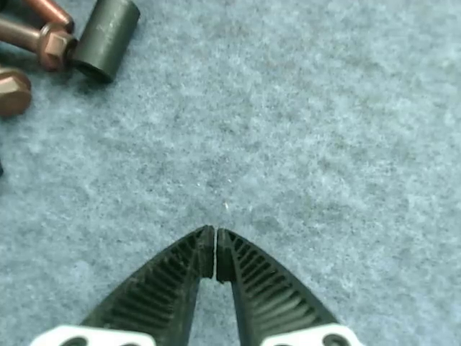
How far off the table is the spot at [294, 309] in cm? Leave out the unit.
4.9
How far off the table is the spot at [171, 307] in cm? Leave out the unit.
4.8
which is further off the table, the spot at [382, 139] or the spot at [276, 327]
spot at [276, 327]
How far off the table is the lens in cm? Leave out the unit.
13.8
